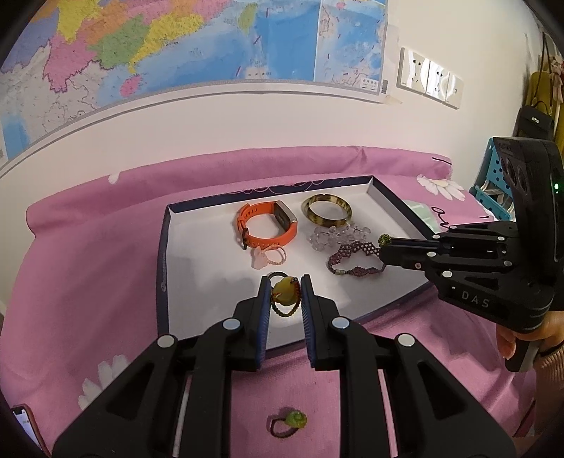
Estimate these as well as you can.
object width the orange watch: 2.5 inches.
depth to the white tray: 7.8 inches.
viewer distance to the orange watch: 9.4 inches.
